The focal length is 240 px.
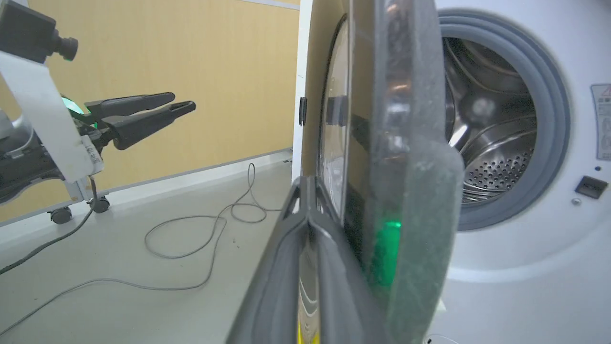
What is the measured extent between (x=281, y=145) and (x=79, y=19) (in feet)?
3.034

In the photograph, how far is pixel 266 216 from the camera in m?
0.908

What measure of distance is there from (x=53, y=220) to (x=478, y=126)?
1.239 m

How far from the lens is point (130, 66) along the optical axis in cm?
75.0

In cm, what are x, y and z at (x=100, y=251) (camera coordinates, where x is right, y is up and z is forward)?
(-63.9, -25.0, 70.8)

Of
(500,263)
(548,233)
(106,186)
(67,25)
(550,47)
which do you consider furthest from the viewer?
(106,186)

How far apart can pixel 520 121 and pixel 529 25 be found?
4.42 inches

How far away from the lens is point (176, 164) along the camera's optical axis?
1001 mm

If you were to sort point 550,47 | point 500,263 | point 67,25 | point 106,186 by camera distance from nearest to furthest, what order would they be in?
point 550,47
point 500,263
point 67,25
point 106,186

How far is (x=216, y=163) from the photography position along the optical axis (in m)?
1.123

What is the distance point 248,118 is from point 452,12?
37.62 inches

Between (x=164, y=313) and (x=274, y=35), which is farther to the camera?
(x=274, y=35)

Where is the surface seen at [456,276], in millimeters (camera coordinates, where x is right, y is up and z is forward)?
(255, -176, 381)

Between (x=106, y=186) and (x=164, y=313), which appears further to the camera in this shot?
(x=106, y=186)

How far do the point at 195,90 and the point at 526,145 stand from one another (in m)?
0.999

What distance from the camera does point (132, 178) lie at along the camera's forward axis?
91.0 centimetres

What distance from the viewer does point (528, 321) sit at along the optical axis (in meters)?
0.318

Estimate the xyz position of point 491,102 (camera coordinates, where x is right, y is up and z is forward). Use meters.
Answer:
(0.257, 0.094, 0.309)

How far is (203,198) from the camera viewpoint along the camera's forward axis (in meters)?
0.999

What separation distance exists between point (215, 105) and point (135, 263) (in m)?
0.652

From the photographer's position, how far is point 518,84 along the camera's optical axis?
27.4 centimetres

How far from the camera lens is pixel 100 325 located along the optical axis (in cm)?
51.8

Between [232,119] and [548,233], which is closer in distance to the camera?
[548,233]
